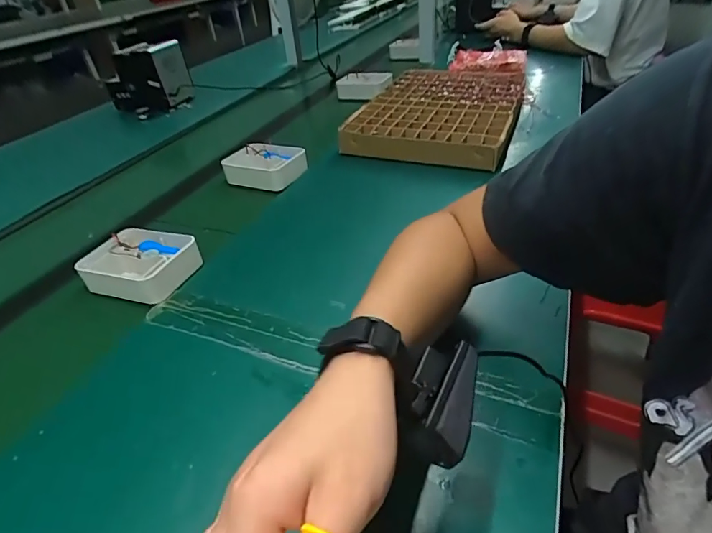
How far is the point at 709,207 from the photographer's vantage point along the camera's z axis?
24.0 centimetres

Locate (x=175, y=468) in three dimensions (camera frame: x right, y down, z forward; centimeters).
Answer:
(-14.7, 16.4, 35.9)

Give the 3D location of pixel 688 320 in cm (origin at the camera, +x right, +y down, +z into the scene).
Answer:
(20.2, 3.3, 26.7)

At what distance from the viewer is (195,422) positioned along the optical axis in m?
0.395

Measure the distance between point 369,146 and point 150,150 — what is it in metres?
0.749

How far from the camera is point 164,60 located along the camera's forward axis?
109.8cm

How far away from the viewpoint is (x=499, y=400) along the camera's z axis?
0.394m

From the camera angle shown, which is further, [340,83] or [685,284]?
[340,83]

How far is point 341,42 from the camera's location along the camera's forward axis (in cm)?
180.7

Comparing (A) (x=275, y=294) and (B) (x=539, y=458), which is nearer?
(B) (x=539, y=458)

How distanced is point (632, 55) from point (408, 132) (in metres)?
0.964

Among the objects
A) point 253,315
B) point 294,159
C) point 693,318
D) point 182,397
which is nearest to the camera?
point 693,318

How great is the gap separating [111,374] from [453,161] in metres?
0.585

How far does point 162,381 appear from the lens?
432mm

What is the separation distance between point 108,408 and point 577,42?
53.75 inches

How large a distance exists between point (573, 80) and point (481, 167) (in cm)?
55.3

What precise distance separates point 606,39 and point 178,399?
1.383m

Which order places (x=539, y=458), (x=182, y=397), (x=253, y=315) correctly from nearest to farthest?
(x=539, y=458) → (x=182, y=397) → (x=253, y=315)

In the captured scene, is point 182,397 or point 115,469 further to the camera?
point 182,397

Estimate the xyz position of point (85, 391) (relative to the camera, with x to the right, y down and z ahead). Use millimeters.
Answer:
(-263, 121, 429)

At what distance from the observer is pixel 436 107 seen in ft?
2.855

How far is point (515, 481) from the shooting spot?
0.334 meters

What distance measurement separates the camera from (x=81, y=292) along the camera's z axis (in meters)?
0.568
